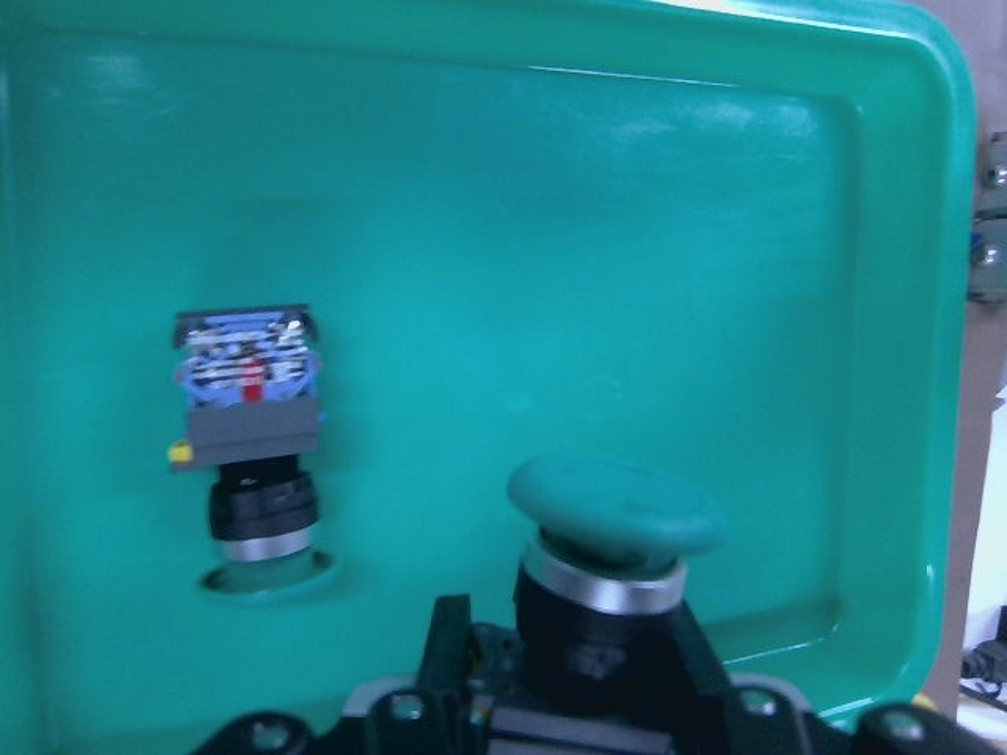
the green-capped button at (631, 515) real-world length (inches): 1.6
